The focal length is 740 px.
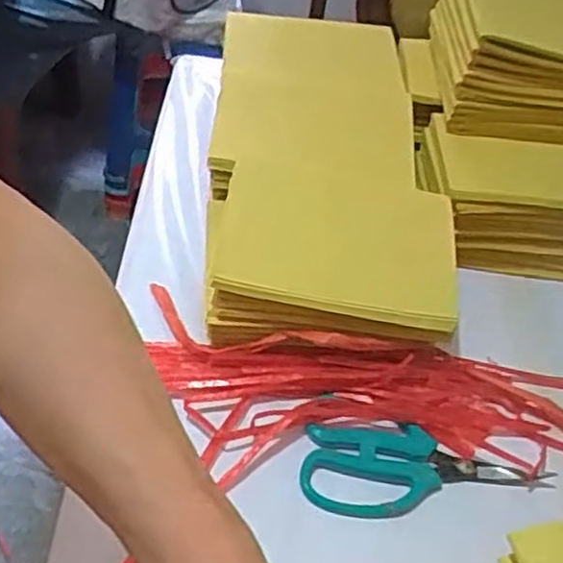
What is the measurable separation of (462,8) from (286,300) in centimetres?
39.9

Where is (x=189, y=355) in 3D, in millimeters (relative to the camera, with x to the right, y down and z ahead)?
(-62, 50, 502)

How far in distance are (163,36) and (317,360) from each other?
132.8 cm

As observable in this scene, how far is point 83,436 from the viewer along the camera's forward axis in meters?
0.264

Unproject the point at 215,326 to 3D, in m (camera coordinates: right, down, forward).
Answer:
(-0.044, 0.030, 0.493)

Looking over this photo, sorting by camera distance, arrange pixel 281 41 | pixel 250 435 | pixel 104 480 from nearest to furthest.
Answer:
pixel 104 480 < pixel 250 435 < pixel 281 41

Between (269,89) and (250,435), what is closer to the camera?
(250,435)

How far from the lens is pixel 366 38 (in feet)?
2.321

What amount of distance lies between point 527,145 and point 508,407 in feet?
0.786

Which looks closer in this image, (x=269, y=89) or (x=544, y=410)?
(x=544, y=410)

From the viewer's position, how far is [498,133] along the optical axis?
628mm

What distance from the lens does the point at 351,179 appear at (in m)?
0.584

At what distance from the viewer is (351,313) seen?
0.482 m

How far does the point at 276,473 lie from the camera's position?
0.458 meters

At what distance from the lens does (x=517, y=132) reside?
2.051 ft

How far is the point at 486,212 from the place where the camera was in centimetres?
58.0

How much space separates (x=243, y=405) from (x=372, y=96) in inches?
11.49

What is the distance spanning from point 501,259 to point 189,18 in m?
1.224

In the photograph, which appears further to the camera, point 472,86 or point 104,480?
point 472,86

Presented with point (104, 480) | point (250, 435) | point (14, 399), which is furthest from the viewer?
point (250, 435)

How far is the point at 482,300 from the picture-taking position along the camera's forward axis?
81.6cm

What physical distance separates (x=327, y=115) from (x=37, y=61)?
1216 millimetres

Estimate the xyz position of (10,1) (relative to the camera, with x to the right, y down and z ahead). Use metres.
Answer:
(-0.596, -0.615, 1.584)
